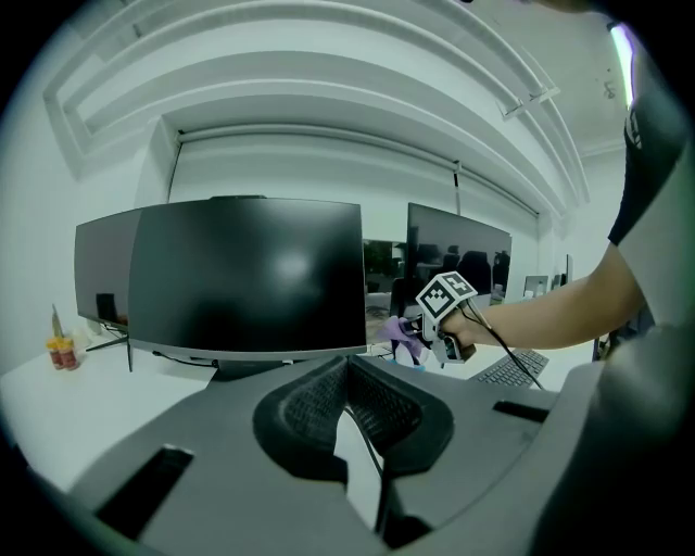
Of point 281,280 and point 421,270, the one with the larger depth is point 421,270.
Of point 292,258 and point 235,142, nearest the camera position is point 292,258.
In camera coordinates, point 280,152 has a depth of 27.3 inches.
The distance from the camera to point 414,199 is 35.5 inches.
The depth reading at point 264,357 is 11.4 inches.
